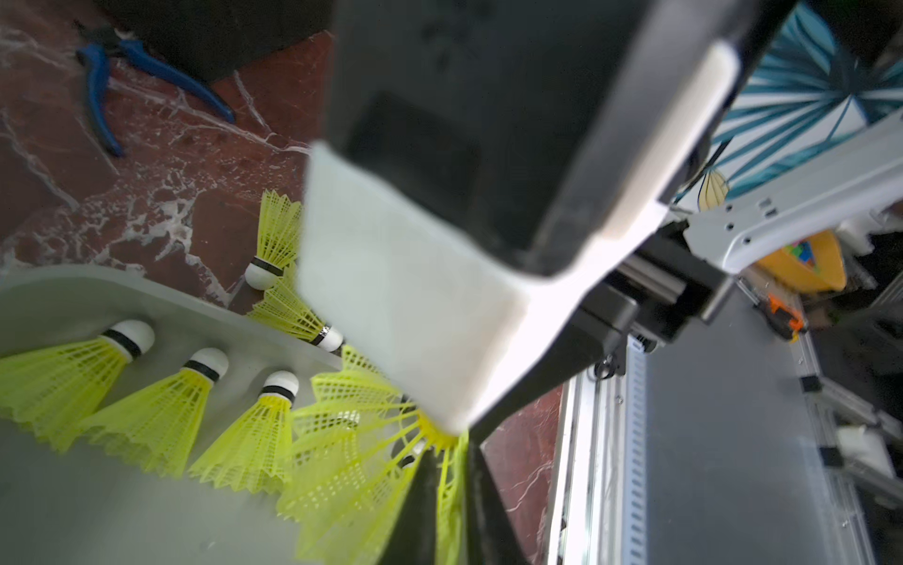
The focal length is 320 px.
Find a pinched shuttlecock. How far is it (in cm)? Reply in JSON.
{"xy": [280, 213], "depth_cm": 28.1}
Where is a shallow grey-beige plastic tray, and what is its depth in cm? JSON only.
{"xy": [86, 511], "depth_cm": 20.4}
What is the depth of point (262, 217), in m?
0.283
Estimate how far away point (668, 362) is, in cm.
47.8
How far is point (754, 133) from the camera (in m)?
0.535
